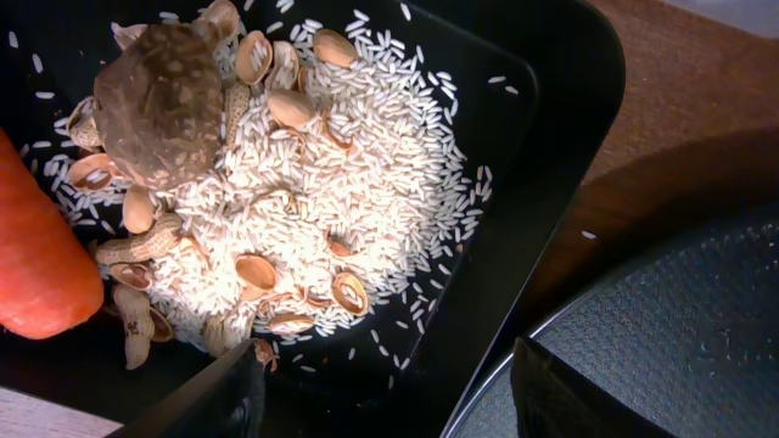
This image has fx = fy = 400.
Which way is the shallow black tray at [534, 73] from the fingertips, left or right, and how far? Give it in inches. 2.2 in right
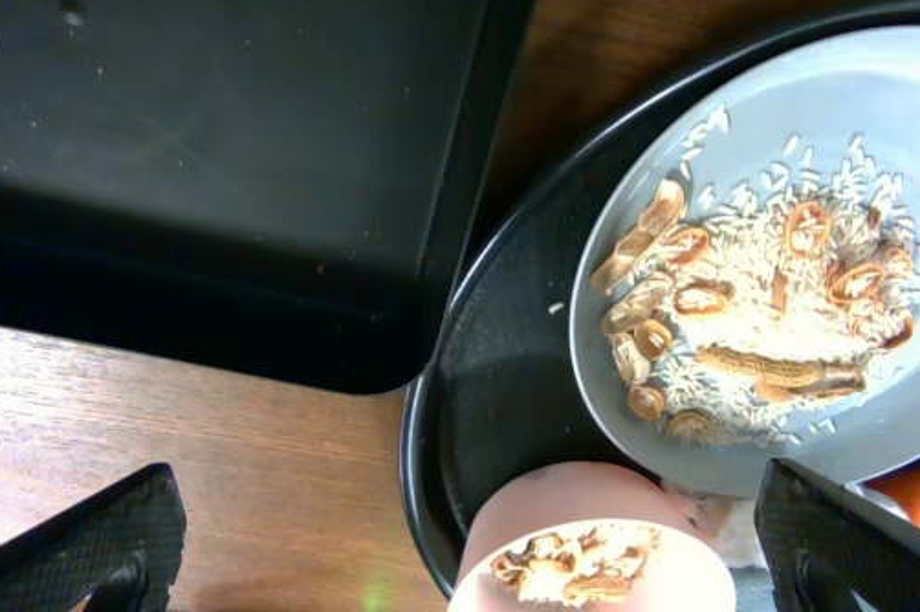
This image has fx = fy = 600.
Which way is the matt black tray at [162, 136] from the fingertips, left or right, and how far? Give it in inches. 4.2 in left
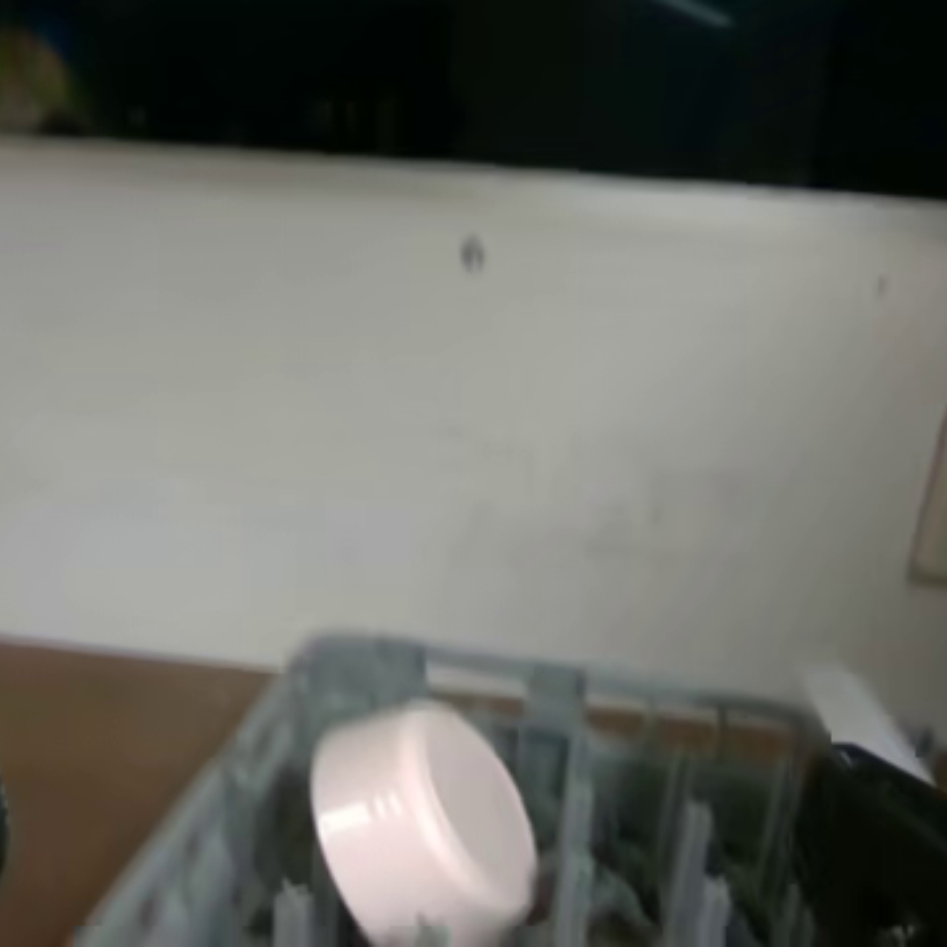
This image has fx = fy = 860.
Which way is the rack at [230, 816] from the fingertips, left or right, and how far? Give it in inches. 3.1 in left
